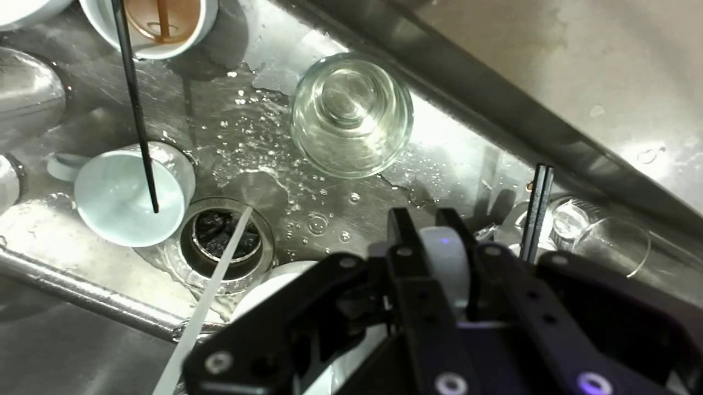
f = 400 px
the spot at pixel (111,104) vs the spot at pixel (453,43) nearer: spot at pixel (453,43)
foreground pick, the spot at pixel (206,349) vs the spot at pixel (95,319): spot at pixel (206,349)
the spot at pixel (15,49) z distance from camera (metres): 0.36
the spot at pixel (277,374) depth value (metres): 0.09
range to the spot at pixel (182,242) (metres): 0.44
